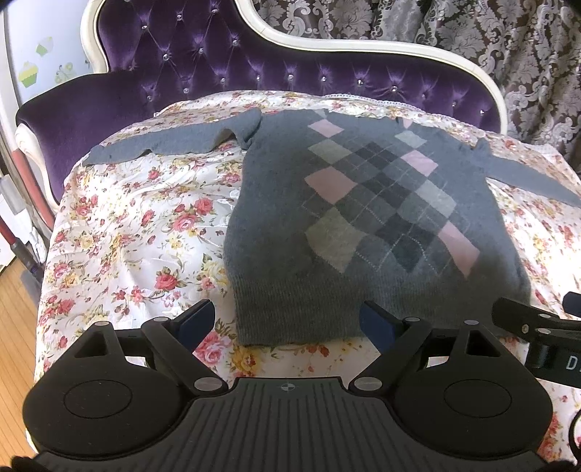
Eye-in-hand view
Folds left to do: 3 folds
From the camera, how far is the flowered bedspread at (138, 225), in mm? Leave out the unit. 305
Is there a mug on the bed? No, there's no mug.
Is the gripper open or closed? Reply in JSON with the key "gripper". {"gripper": "open"}
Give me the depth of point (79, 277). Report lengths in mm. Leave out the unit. 254
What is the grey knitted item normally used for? Wearing to keep warm.
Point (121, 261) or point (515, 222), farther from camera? point (515, 222)
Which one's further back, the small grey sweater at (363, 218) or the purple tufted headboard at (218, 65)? purple tufted headboard
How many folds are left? There are 3 folds left to do.
